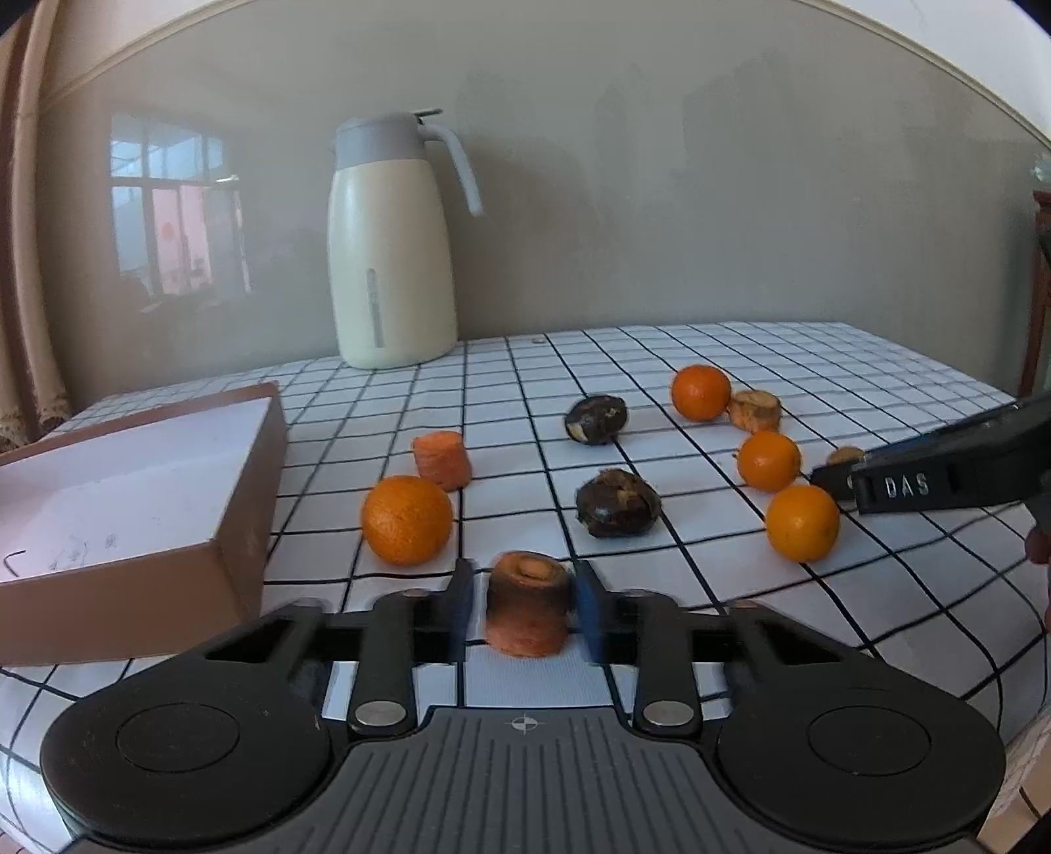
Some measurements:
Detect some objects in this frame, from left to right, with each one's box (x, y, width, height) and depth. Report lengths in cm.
cream thermos jug: [328, 110, 155, 259]; 44.6 cm
orange fruit: [361, 476, 92, 90]; 18.7 cm
dark brown mushroom: [564, 395, 64, 50]; 28.2 cm
dark brown mushroom: [576, 469, 85, 69]; 20.0 cm
orange fruit: [671, 365, 60, 57]; 30.2 cm
light brown food chunk: [728, 390, 54, 44]; 28.6 cm
orange fruit: [737, 431, 64, 62]; 22.1 cm
orange fruit: [766, 484, 74, 79]; 16.8 cm

